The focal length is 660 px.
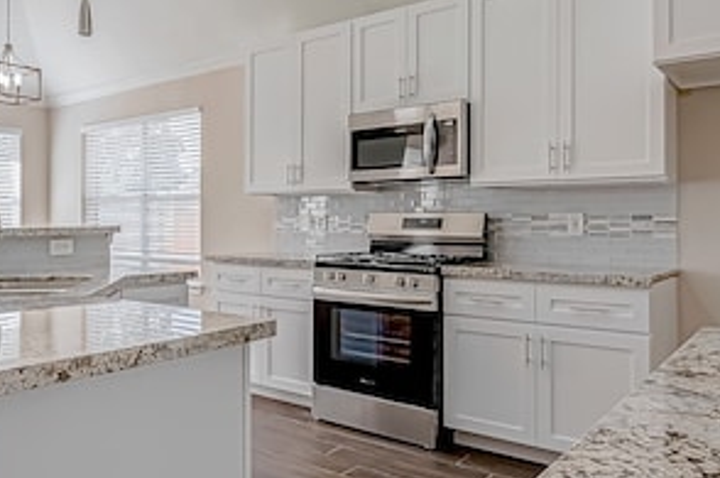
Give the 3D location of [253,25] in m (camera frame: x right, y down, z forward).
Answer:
(-0.81, -1.60, 4.81)

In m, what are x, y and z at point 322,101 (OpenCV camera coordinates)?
(-0.27, -0.91, 4.30)

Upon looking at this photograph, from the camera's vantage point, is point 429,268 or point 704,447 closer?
point 704,447

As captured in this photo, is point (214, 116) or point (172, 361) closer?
point (172, 361)

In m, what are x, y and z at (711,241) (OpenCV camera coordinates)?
(1.68, 0.00, 3.40)

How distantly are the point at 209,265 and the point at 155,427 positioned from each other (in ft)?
11.2

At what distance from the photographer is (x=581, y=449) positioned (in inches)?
33.4

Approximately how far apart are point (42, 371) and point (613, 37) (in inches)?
118

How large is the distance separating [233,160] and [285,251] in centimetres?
89

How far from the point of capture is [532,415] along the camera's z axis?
132 inches

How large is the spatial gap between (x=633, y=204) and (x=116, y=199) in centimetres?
463

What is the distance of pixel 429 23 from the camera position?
3.84 meters

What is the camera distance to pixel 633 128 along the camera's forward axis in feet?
10.7

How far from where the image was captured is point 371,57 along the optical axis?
4.09 metres

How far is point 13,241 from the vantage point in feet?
10.3

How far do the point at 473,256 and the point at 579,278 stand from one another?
0.86 m

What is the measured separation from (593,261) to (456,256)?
2.47 ft

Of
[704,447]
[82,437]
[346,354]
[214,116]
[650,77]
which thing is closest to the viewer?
[704,447]

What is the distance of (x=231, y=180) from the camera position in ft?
17.4

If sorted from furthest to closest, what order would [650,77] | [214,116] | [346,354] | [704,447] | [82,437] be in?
[214,116], [346,354], [650,77], [82,437], [704,447]

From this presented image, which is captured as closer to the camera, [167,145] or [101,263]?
[101,263]

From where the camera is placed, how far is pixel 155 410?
138cm

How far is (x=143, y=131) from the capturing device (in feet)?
19.5
